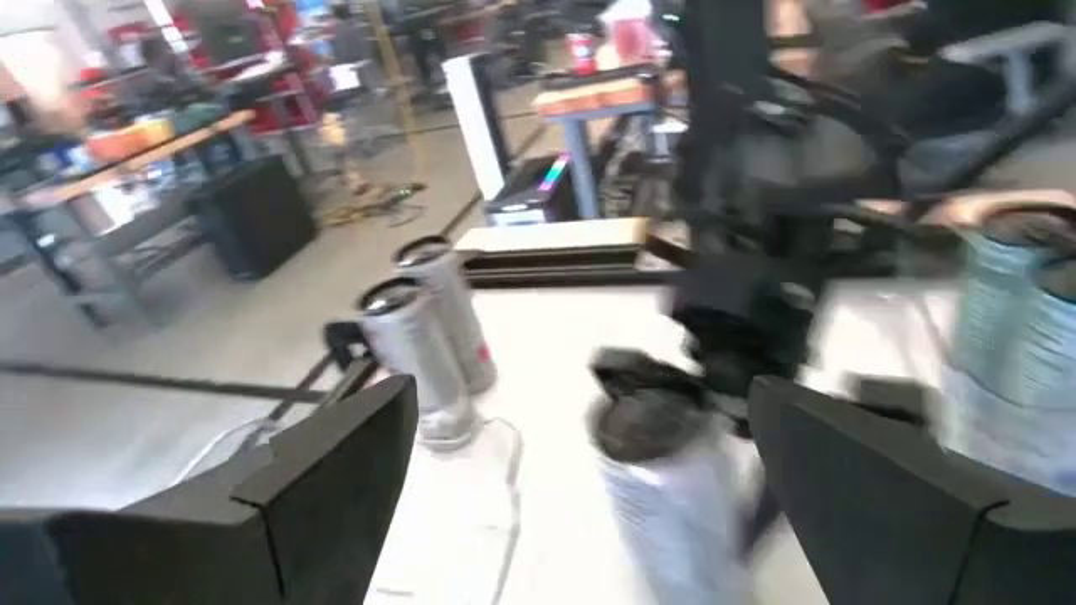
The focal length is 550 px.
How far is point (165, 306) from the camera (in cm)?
347.1
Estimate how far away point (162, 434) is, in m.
2.33
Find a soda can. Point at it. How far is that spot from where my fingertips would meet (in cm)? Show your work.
Where the fingertips would meet: pixel (591, 402), depth ≈ 11.0 cm
Soda can: pixel (1011, 249), depth ≈ 29.2 cm
Ahead = object depth − fingertip depth = 29.2 − 11.0 = 18.2 cm
Right of the fingertips ≈ 24.5 cm
Down from the fingertips ≈ -5.0 cm
Total distance = √(ahead² + right² + down²) = √(18.2² + 24.5² + (-5.0)²) = 30.9 cm
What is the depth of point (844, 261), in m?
0.55
